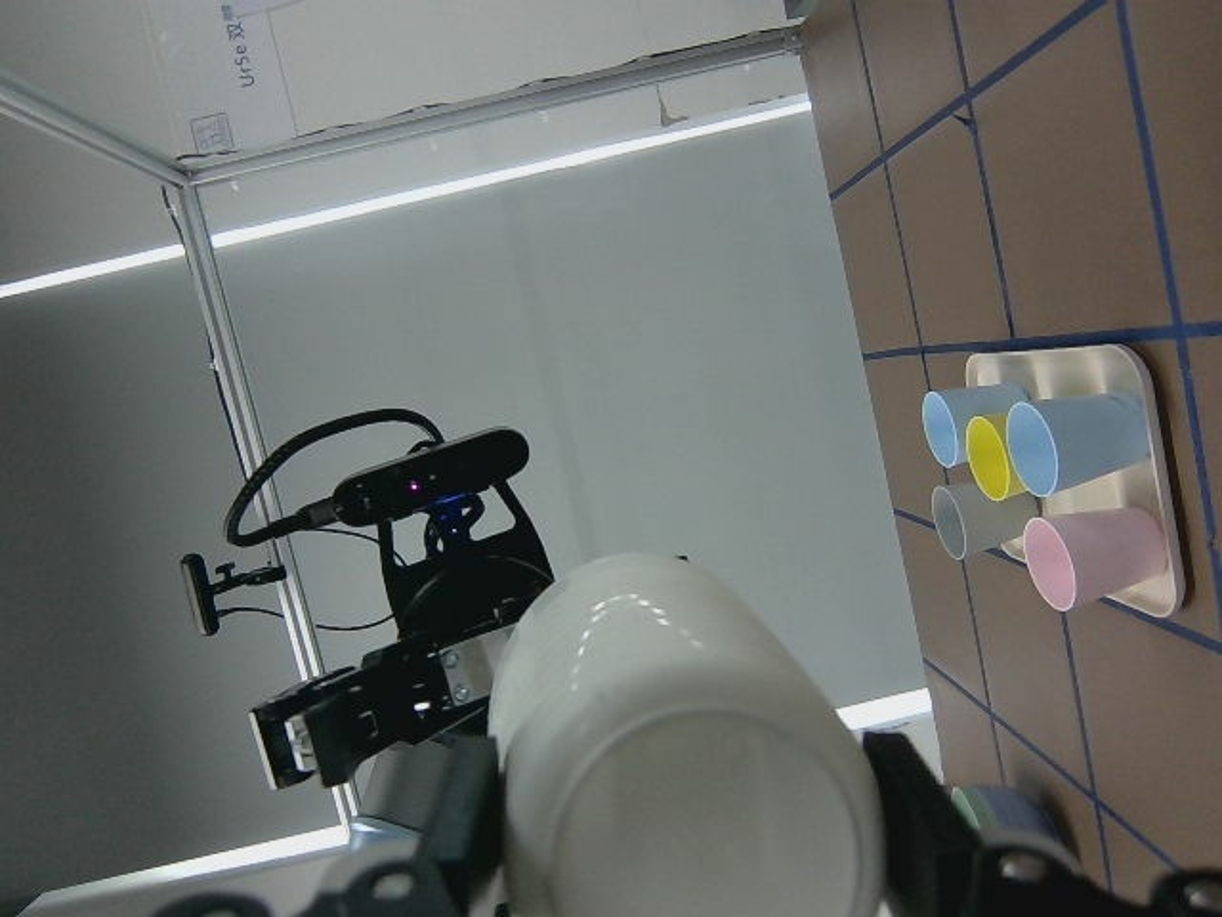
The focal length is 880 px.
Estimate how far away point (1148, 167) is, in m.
0.607
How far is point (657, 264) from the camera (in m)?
2.028
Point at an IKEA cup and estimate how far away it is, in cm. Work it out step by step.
Pixel: (1066, 440)
Edge pixels: (1072, 398), (1084, 481)
Span in pixels = sqrt((1084 - 1072)^2 + (481 - 398)^2) = 84 px
Actual span ≈ 6.5 cm
Depth = focal length * actual span / span in pixels = 880 * 6.5 / 84 = 68.1 cm
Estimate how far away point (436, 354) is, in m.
2.047
